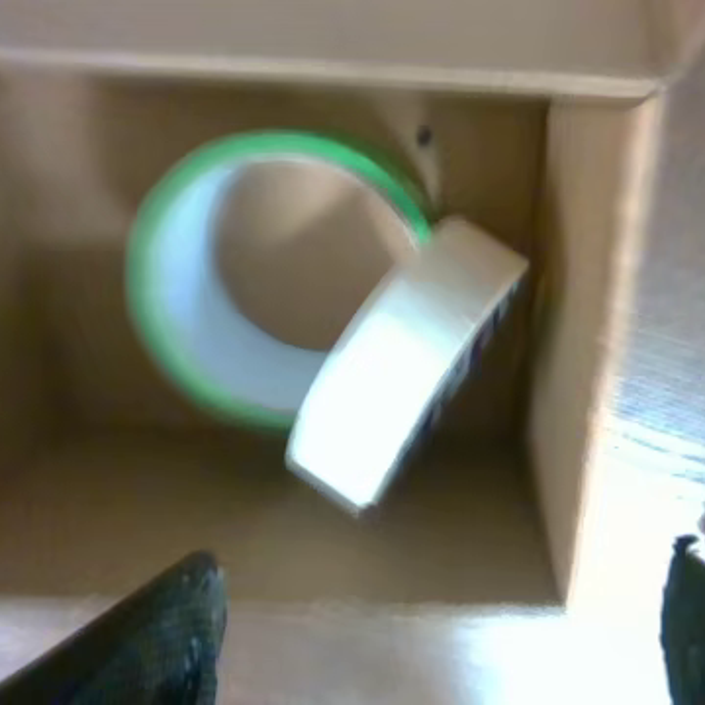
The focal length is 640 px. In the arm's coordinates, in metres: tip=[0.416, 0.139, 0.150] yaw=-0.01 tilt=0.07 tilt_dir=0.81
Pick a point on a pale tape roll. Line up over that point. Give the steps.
Pale tape roll: pixel (418, 333)
Going straight down, the gripper lands at: (432, 379)
Error right in the picture ≈ -0.004 m
Error up in the picture ≈ 0.011 m
Picture right, in the arm's axes = (cos(yaw), sin(yaw)) = (cos(-0.01), sin(-0.01)) = (1.000, -0.010)
Picture up, in the arm's axes = (-sin(yaw), cos(yaw)) = (0.010, 1.000)
Move = error right × picture right + error up × picture up = -0.004 × (1.000, -0.010) + 0.011 × (0.010, 1.000) = (-0.004, 0.011) m
Target = tip + move = (0.416, 0.139) + (-0.004, 0.011) = (0.412, 0.150) m
Distance to move = √((-0.004)² + 0.011²) = 0.012 m
Lined up before moving (within 0.02 m)? 0.012 < 0.02, so yes
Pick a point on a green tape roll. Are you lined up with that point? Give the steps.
Green tape roll: pixel (243, 373)
Going straight down, the gripper lands at: (432, 379)
Error right in the picture ≈ -0.063 m
Error up in the picture ≈ -0.019 m
Picture right, in the arm's axes = (cos(yaw), sin(yaw)) = (cos(-0.01), sin(-0.01)) = (1.000, -0.010)
Picture up, in the arm's axes = (-sin(yaw), cos(yaw)) = (0.010, 1.000)
Move = error right × picture right + error up × picture up = -0.063 × (1.000, -0.010) + (-0.019) × (0.010, 1.000) = (-0.063, -0.018) m
Target = tip + move = (0.416, 0.139) + (-0.063, -0.018) = (0.353, 0.121) m
Distance to move = √((-0.063)² + (-0.018)²) = 0.066 m
Lined up (within 0.02 m)? 0.066 ≥ 0.02, so no
